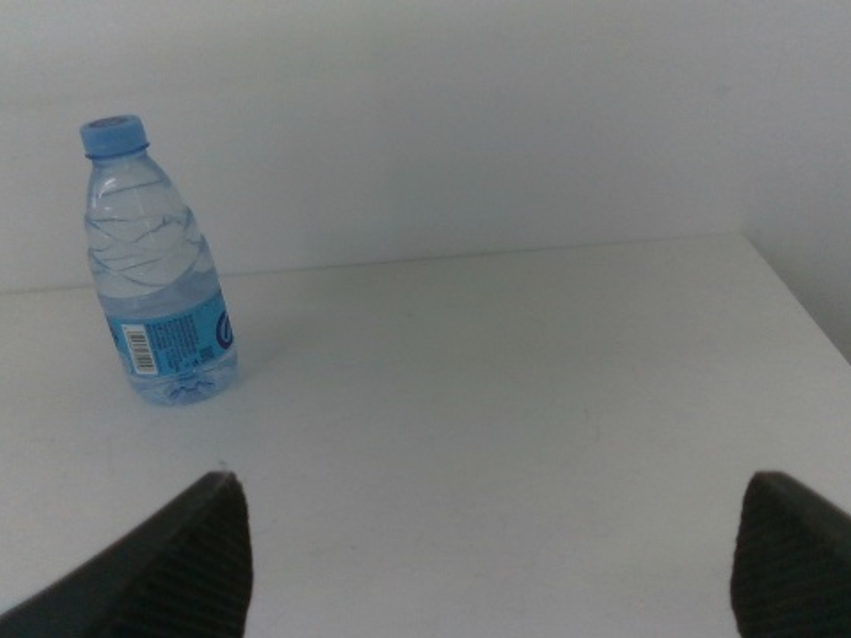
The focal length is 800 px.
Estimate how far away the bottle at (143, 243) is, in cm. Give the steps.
True size ≈ 16.5 cm
Opposite edges: (102, 118), (195, 399)
Apparent size = √((195 − 102)² + (399 − 118)²) = 296 px
Distance from the camera = focal length × true size ÷ apparent size = 800 × 16.5 ÷ 296 = 44.6 cm
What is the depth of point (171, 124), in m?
0.59
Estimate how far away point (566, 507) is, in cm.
36.8
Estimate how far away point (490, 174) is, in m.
0.61
